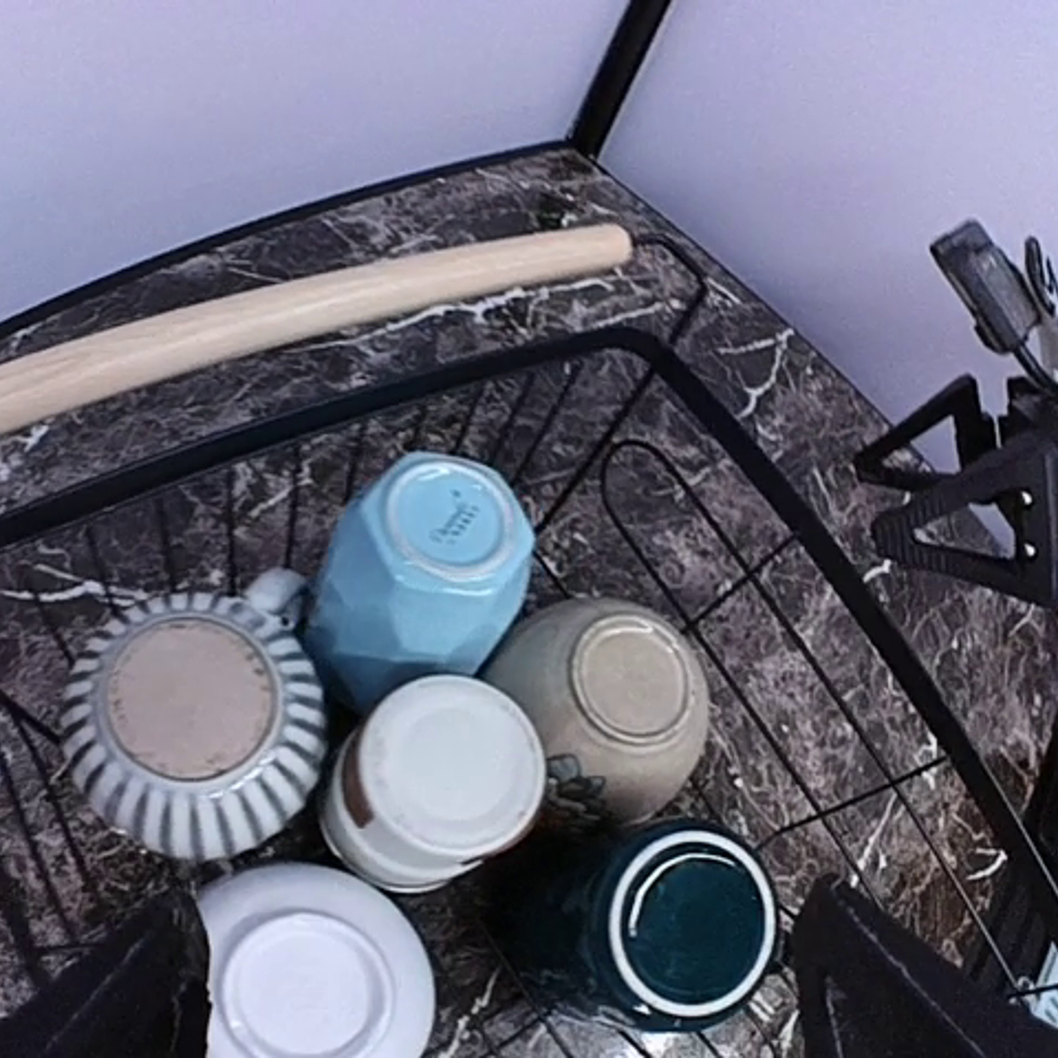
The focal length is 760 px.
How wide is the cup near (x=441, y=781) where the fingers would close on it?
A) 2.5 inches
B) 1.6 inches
A
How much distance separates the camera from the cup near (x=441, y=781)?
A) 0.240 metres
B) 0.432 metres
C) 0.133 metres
A
